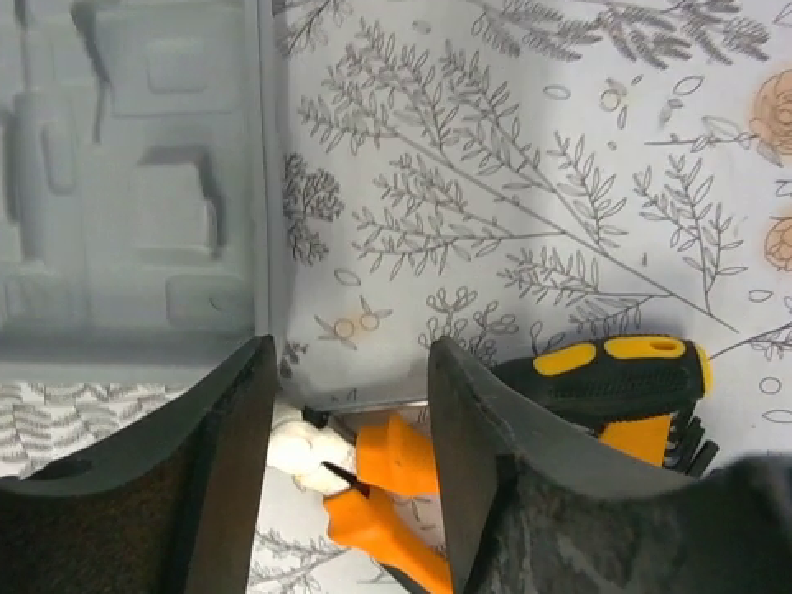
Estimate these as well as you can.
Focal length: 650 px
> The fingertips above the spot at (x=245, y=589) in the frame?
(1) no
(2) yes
2
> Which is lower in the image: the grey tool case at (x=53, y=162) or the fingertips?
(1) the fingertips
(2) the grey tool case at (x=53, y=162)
1
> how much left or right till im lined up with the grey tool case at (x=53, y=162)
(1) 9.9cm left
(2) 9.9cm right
1
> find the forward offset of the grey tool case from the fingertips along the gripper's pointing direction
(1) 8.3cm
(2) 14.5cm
1
